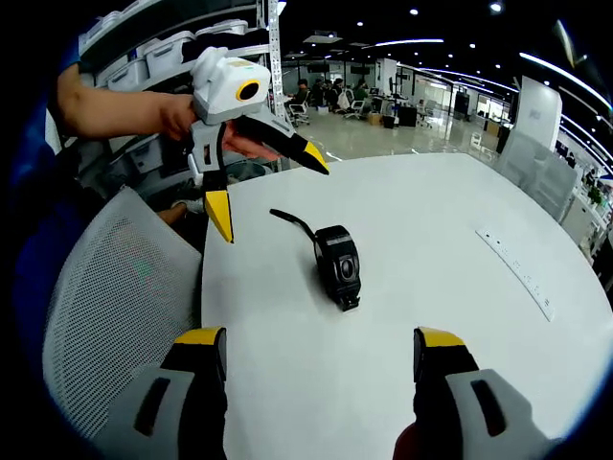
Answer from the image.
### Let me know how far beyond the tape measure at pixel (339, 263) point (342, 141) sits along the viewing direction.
289.5 centimetres

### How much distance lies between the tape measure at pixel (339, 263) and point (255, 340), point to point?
15.1 centimetres

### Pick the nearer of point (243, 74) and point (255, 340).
Point (243, 74)

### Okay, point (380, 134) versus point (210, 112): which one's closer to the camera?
Point (210, 112)

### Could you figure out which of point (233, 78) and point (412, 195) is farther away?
Point (412, 195)

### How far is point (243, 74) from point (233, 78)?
1.1 centimetres

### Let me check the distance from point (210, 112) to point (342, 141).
337.5 centimetres

